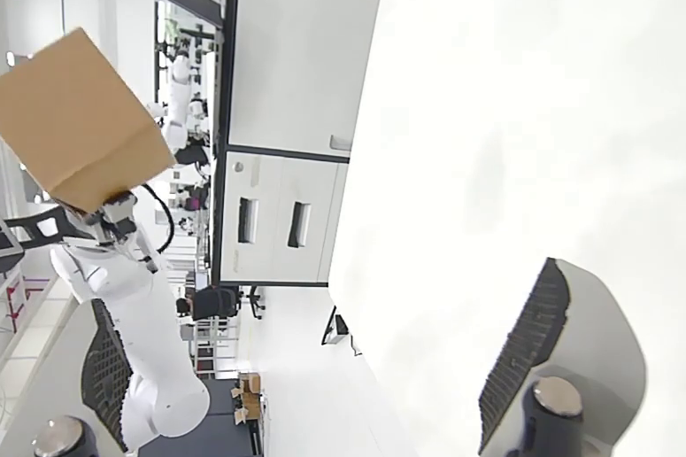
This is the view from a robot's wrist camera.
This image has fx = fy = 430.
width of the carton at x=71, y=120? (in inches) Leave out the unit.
3.1

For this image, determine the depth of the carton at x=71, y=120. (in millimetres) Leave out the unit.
257

